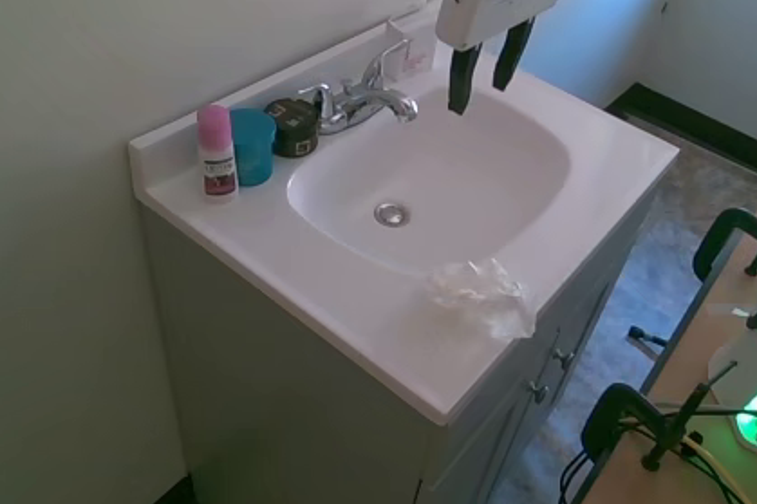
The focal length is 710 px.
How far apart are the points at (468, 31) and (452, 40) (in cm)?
1.8
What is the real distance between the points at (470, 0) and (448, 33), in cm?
4.0
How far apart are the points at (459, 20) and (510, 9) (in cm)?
8.3
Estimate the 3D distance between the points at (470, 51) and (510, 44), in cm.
10.7
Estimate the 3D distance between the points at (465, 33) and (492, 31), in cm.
5.4
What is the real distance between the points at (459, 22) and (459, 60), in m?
0.072
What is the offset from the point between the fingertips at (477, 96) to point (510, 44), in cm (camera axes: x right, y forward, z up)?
3.6, -1.1, 5.8
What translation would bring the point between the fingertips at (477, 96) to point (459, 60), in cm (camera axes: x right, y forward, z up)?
-2.6, -8.0, 2.4
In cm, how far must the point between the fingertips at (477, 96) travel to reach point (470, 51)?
10.5
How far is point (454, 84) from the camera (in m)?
0.769
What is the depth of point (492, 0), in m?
0.694
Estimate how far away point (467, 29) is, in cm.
67.8
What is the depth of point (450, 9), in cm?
67.5
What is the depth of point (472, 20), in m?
0.677
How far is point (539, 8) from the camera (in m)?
0.783
